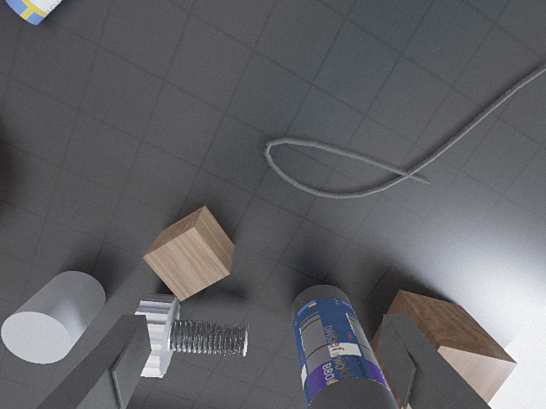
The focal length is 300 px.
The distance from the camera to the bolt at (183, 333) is 183 mm.
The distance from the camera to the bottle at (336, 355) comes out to 153 mm.
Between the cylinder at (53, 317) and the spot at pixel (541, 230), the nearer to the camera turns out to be the cylinder at (53, 317).
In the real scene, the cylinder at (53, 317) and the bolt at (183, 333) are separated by 70 mm, point to point.
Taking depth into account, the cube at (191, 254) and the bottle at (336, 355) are 93 mm apart.
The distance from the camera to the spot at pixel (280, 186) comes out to 185 mm.
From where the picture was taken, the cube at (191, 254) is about 160 mm away.
